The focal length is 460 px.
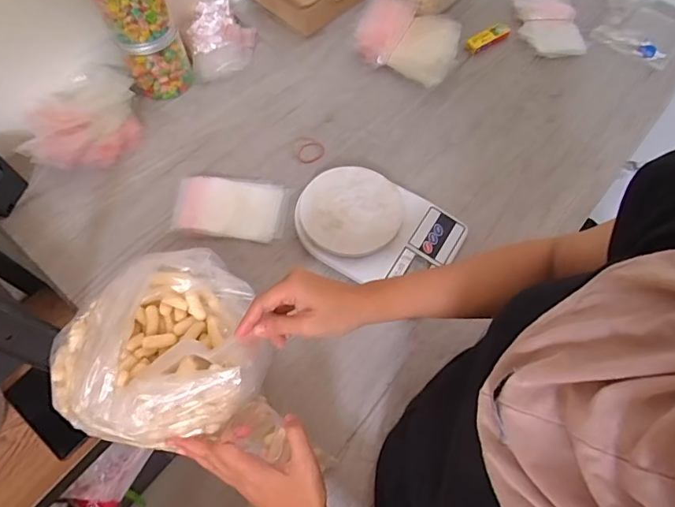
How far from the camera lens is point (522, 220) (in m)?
0.68

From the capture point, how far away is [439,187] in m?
0.70

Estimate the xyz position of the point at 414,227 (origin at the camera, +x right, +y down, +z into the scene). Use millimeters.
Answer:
(106, -36, 625)

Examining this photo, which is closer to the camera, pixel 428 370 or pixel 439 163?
pixel 428 370

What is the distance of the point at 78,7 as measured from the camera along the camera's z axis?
0.64m

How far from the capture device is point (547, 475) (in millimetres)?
237

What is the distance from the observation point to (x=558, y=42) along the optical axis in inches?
33.28

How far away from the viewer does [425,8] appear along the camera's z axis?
81.3 centimetres

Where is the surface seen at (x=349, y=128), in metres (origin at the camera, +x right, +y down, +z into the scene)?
(0.019, -0.199, 0.723)

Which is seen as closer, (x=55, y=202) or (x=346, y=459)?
(x=346, y=459)

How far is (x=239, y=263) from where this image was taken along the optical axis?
0.61 meters

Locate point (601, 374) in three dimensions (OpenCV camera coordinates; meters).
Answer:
(0.135, 0.062, 0.232)

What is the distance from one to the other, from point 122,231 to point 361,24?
0.52 meters

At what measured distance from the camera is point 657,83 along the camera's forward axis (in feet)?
2.71

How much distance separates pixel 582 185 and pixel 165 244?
62.4cm

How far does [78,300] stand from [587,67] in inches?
36.59

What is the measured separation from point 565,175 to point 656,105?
265 millimetres

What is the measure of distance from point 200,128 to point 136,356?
1.261 feet

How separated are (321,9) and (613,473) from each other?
80.0cm

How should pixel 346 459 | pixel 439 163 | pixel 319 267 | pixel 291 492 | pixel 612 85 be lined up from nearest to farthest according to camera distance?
1. pixel 291 492
2. pixel 346 459
3. pixel 319 267
4. pixel 439 163
5. pixel 612 85

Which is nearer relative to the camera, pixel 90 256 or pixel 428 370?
pixel 428 370

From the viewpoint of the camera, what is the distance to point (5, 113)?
2.243ft

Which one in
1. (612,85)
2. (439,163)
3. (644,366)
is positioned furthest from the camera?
(612,85)
